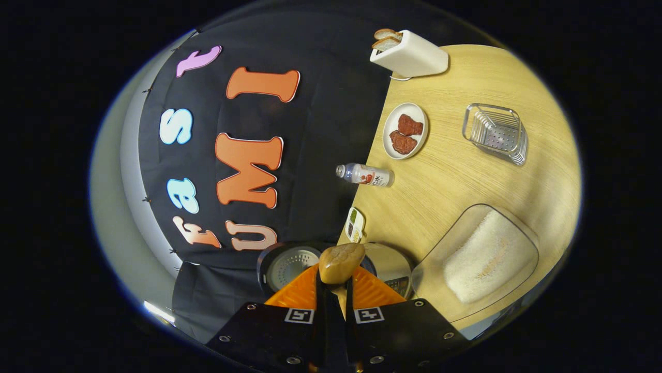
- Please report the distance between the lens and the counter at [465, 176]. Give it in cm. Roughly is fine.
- 27 cm
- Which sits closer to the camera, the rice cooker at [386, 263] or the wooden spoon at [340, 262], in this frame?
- The wooden spoon
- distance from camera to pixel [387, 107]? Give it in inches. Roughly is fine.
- 23 in
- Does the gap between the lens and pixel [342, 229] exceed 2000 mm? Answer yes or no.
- No
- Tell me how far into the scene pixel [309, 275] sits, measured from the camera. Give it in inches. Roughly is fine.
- 4 in
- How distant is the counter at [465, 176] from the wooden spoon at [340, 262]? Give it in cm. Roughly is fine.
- 34 cm
